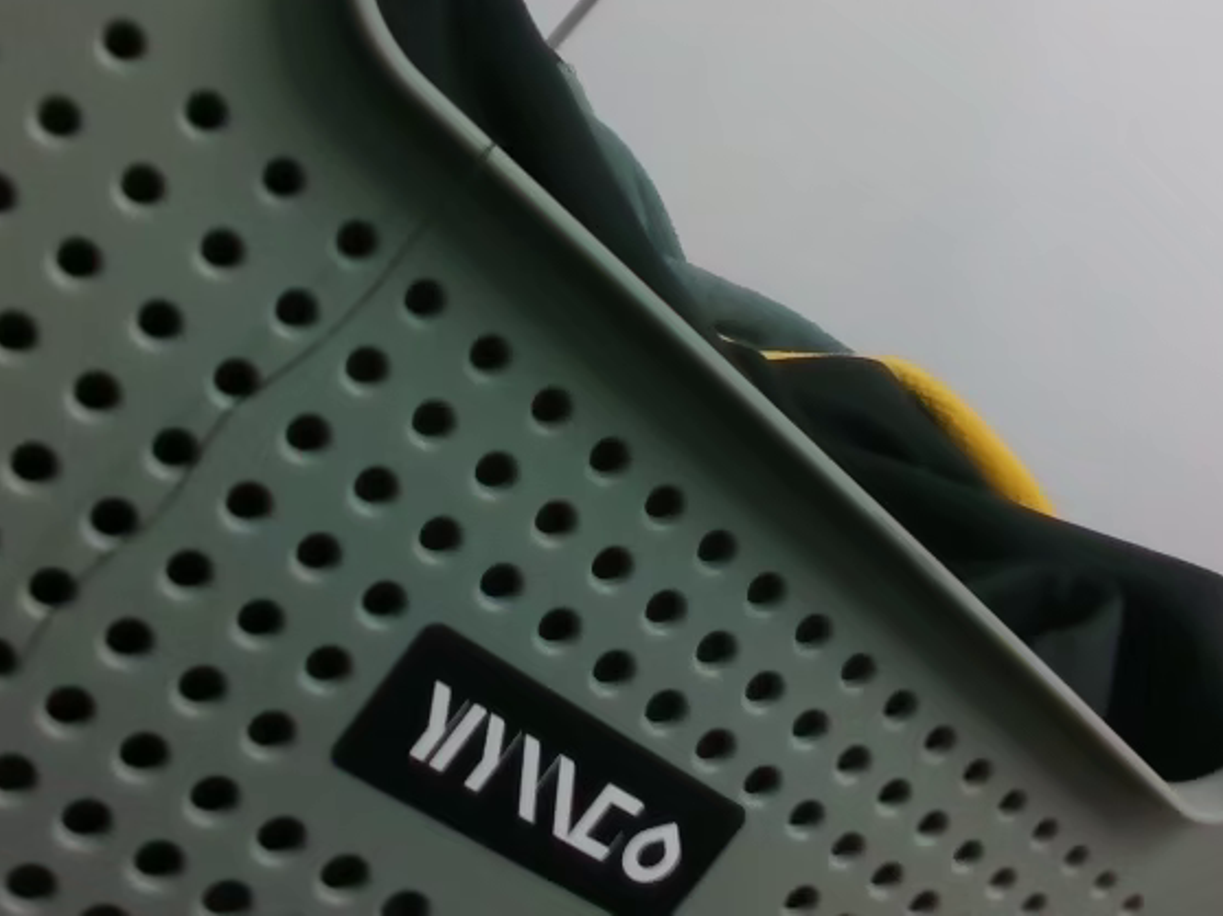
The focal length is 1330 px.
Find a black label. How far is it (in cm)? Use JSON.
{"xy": [463, 739], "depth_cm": 16.0}
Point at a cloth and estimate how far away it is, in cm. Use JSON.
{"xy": [1184, 702], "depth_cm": 22.9}
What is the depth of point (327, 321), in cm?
14.3
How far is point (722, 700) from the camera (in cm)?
17.2
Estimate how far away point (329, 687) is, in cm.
15.4
